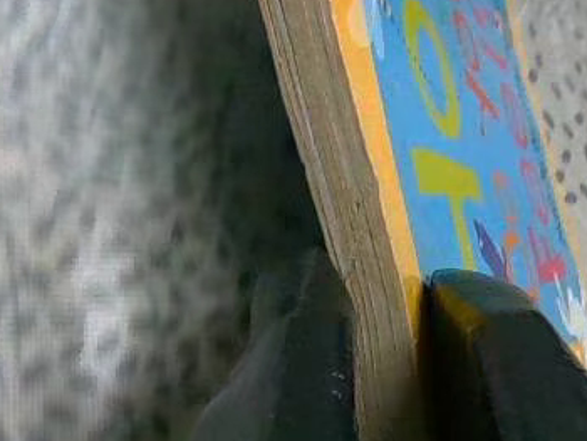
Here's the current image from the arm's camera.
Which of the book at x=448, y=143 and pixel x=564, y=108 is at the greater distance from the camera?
pixel x=564, y=108

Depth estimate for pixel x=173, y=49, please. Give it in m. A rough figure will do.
0.14 meters

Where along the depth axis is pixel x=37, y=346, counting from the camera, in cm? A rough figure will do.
10 centimeters

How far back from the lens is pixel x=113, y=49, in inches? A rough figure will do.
5 inches

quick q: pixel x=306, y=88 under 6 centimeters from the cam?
no

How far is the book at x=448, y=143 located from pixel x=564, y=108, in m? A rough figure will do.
0.19 meters

